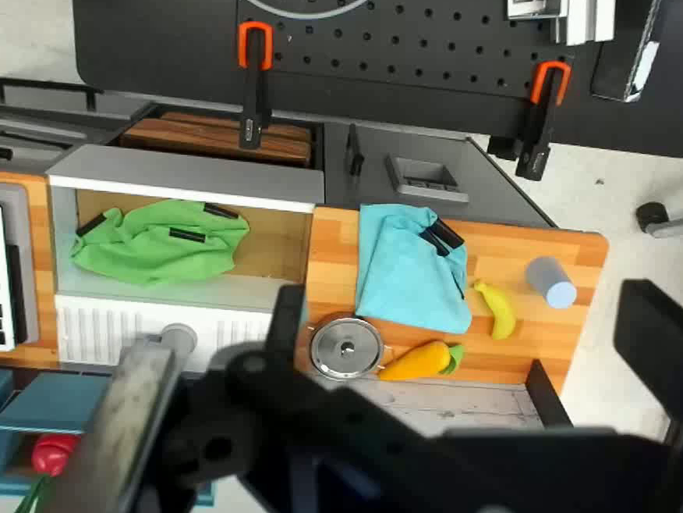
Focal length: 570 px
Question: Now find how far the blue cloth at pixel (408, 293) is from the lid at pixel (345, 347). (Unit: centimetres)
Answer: Around 11.9 centimetres

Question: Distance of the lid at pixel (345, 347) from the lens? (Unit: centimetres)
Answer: Around 79.0 centimetres

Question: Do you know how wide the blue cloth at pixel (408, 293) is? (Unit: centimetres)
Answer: Around 13.8 centimetres

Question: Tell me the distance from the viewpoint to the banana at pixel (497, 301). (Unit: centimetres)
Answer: Around 74.7 centimetres

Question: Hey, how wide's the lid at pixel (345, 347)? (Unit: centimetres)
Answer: Around 10.0 centimetres

